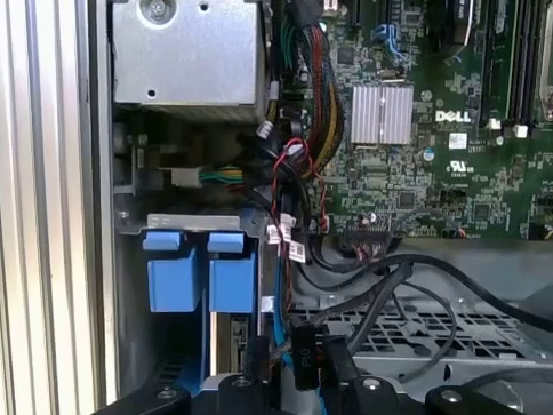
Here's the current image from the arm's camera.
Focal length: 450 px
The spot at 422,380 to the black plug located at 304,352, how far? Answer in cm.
Around 16.9 centimeters
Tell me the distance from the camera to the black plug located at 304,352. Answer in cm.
Around 14.9 centimeters
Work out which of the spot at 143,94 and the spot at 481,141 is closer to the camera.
The spot at 143,94
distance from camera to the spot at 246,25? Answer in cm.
Around 19.2 centimeters
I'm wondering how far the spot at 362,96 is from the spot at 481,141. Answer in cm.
Around 9.8 centimeters
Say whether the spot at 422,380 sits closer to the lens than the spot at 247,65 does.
No
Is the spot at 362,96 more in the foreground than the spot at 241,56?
No
